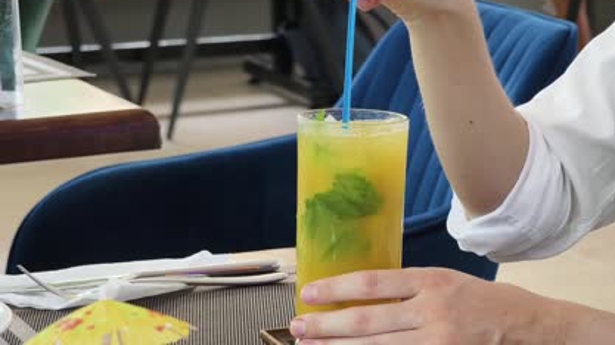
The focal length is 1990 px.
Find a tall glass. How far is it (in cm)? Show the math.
Position in the image: (348, 195)
Edges: (332, 308), (362, 109)
Size in the image = sqrt((362 - 332)**2 + (308 - 109)**2) = 201 px
Real size ~ 13.9 cm
Depth = focal length * real size / size in the image = 1990 * 13.9 / 201 = 137.6 cm
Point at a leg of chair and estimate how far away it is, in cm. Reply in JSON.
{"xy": [189, 50], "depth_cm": 432.2}
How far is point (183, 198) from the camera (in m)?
2.08
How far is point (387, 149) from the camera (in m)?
1.38
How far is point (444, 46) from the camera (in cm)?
153.7
